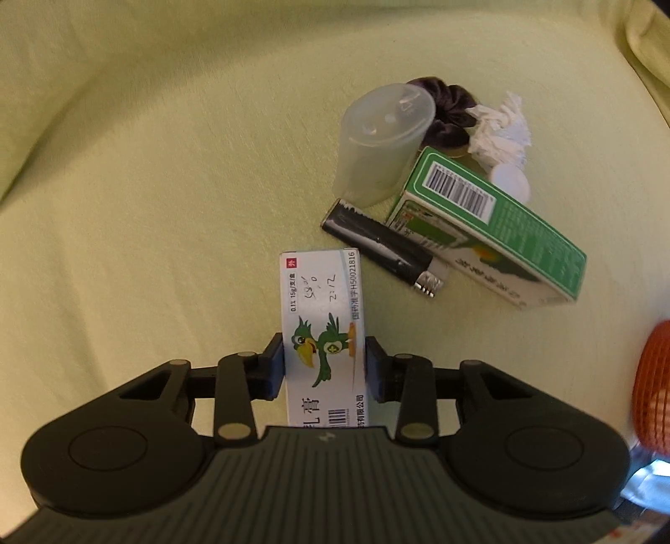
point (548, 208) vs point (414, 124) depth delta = 0.074m
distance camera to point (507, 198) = 0.130m
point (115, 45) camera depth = 0.148m
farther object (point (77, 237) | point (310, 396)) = point (77, 237)
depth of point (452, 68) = 0.206m
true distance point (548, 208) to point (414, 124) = 0.149m
